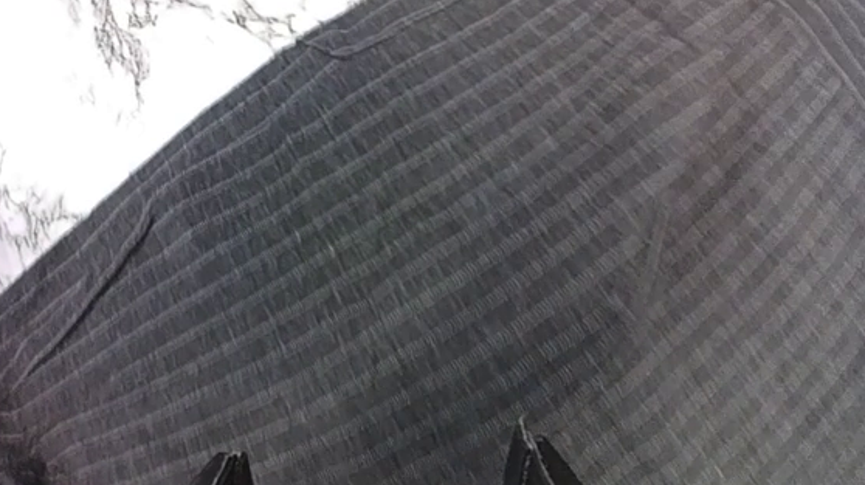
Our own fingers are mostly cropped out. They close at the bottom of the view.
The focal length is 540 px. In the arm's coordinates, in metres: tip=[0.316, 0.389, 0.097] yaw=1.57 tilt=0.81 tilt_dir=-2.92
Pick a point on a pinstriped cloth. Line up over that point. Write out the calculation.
Pinstriped cloth: at (554, 188)
Spot straight below the gripper: (416, 438)
Offset right in the image ~ 0.051 m
Offset up in the image ~ 0.079 m
Image right, in the arm's axes = (cos(yaw), sin(yaw)) = (cos(1.57), sin(1.57)) = (0.001, 1.000)
Image up, in the arm's axes = (-sin(yaw), cos(yaw)) = (-1.000, 0.001)
Move = offset right * image right + offset up * image up = 0.051 * (0.001, 1.000) + 0.079 * (-1.000, 0.001) = (-0.079, 0.051) m
Goal = tip + move = (0.316, 0.389) + (-0.079, 0.051) = (0.237, 0.440) m
Distance to move = sqrt((-0.079)**2 + 0.051**2) = 0.094 m
Lined up before the move (within 0.02 m)? 0.094 >= 0.02, so no
